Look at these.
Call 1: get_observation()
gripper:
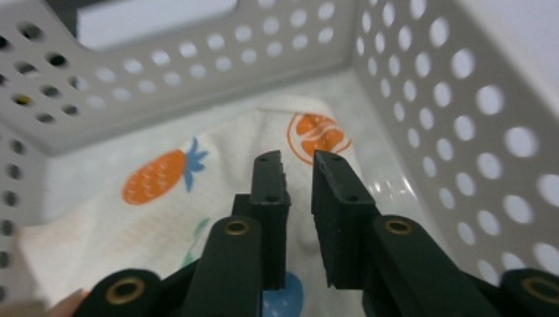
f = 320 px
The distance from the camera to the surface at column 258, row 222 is 0.08 m.
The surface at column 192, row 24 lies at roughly 0.15 m from the camera.
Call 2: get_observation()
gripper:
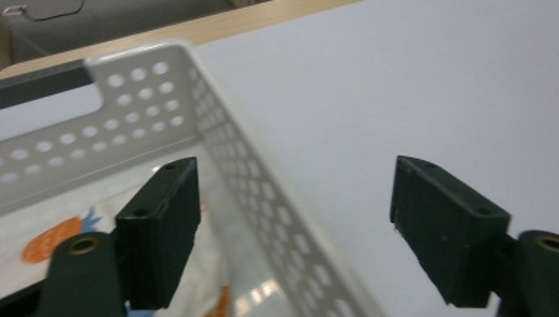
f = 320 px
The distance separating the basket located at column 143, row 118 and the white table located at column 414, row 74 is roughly 0.26 m.
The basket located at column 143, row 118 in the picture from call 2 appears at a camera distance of 0.23 m.
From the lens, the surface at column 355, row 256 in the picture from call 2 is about 0.20 m away.
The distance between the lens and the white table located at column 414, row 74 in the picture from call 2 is 0.33 m.
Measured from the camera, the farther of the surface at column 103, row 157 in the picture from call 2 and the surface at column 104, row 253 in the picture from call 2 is the surface at column 103, row 157 in the picture from call 2.
